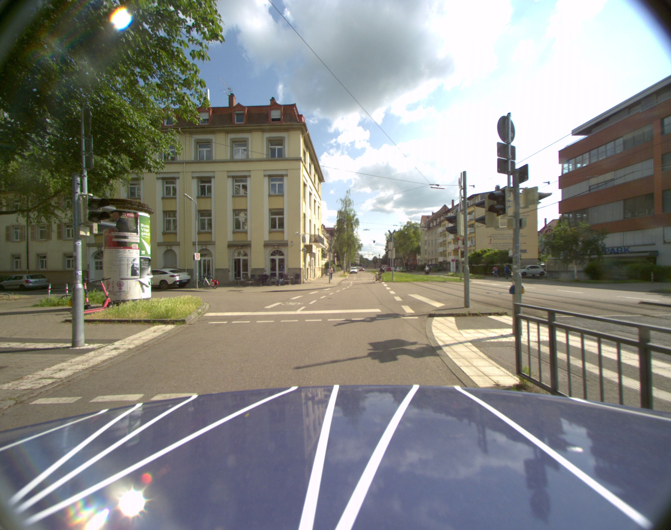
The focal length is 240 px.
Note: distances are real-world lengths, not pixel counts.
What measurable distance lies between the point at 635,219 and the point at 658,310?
3496 cm

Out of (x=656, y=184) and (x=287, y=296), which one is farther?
(x=656, y=184)

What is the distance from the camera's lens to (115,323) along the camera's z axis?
691 centimetres

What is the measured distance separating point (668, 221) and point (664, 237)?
1886mm

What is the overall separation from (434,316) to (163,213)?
26.9 m

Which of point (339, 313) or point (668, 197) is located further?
point (668, 197)

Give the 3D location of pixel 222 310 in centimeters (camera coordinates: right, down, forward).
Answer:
(-471, 176, 970)

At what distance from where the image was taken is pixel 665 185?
2723 centimetres

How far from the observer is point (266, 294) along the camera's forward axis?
54.9 ft

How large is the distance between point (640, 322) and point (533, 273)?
99.4ft

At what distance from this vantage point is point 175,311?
750cm

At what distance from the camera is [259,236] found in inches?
899

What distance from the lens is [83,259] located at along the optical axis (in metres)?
24.2

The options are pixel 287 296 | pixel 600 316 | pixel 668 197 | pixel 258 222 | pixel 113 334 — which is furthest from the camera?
pixel 668 197

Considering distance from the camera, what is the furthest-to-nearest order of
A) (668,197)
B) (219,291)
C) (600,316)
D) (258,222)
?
1. (668,197)
2. (258,222)
3. (219,291)
4. (600,316)

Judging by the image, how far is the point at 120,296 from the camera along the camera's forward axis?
8902 mm

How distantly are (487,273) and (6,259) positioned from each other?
59.8 m

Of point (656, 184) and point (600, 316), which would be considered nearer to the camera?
point (600, 316)

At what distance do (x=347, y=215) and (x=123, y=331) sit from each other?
40168 millimetres

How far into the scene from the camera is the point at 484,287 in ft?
58.6

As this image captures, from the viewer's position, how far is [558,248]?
2277 centimetres

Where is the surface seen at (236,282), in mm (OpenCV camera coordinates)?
(-9737, 1489, 22942)

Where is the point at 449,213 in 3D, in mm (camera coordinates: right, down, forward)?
(32524, -15713, 68064)
